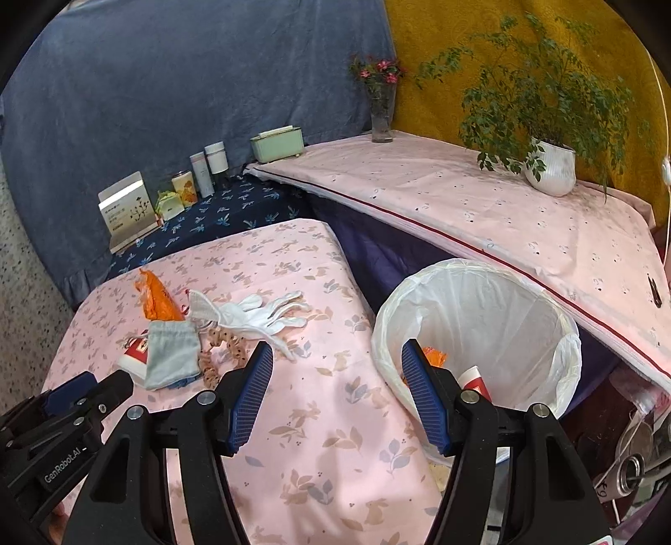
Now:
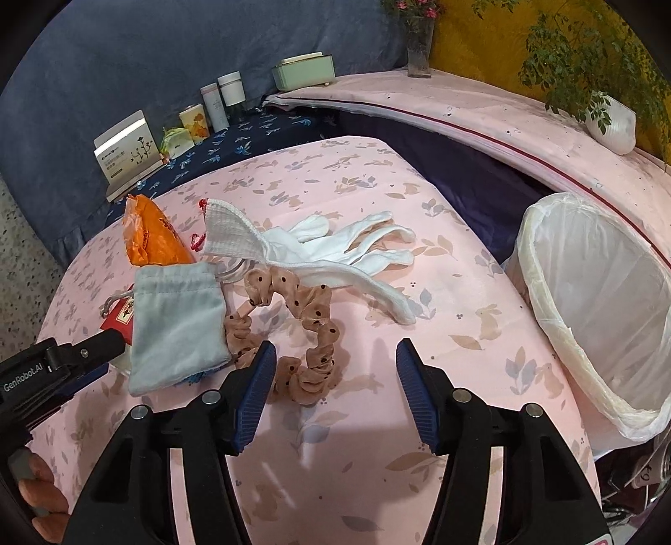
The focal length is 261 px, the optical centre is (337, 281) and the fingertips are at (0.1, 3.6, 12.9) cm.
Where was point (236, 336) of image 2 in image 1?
[204, 361]
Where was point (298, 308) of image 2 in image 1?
[230, 348]
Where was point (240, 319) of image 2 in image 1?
[205, 352]
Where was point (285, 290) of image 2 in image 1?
[225, 339]
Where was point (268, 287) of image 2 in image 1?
[217, 337]
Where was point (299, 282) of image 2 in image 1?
[233, 335]
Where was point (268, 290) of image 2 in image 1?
[217, 339]
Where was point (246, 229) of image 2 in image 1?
[210, 306]
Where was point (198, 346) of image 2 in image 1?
[184, 365]
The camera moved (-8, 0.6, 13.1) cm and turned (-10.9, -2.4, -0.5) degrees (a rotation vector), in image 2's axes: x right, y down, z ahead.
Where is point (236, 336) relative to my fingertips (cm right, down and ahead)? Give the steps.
In image 1: (204, 361)
Lens distortion: too large to triangulate
Estimated depth ≈ 13.9 cm
Right of the camera ≈ -5.7 cm
Down from the camera ≈ 3.1 cm
From the fingertips = (right, down, depth) − fingertips = (-5.7, 3.1, 13.9) − (0.1, 3.6, 12.9) = (-5.8, -0.5, 1.0) cm
Between the fingers? no
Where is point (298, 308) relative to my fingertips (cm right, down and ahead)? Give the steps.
In image 1: (230, 348)
Lens distortion: too large to triangulate
Estimated depth ≈ 12.9 cm
Right of the camera = (x − centre x) × depth / focal length = (298 − 337) × 12.9 / 261 = -1.9 cm
Down from the camera = (y − centre y) × depth / focal length = (308 − 281) × 12.9 / 261 = 1.3 cm
From the fingertips = (right, down, depth) − fingertips = (-1.9, 1.3, 12.9) − (0.1, 3.6, 12.9) = (-2.0, -2.3, 0.0) cm
Between the fingers? no
